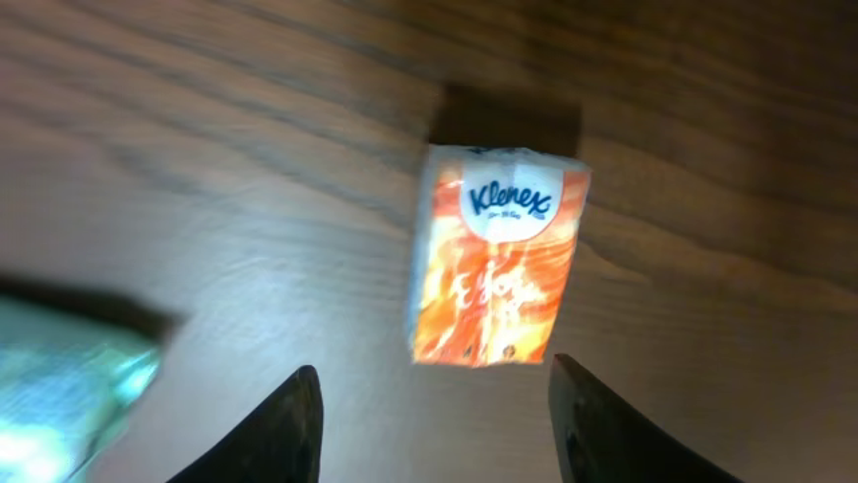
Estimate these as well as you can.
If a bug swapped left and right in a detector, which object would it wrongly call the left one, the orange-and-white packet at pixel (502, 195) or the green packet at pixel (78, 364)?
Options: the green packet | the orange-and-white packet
the orange-and-white packet
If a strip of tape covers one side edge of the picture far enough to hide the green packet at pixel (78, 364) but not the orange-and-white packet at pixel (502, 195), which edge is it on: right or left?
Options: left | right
left
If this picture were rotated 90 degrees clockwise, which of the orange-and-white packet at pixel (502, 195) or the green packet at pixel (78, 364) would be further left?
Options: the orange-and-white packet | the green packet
the green packet
